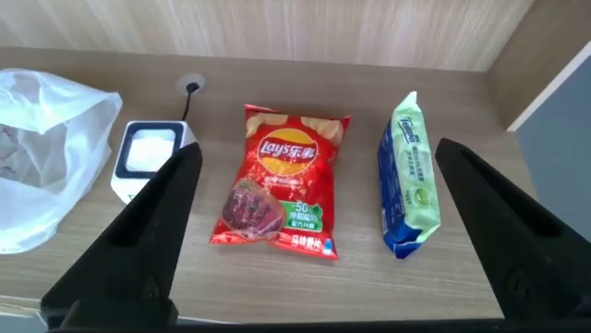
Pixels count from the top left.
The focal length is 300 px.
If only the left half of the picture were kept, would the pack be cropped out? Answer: yes
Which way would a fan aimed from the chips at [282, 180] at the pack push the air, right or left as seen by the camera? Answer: right
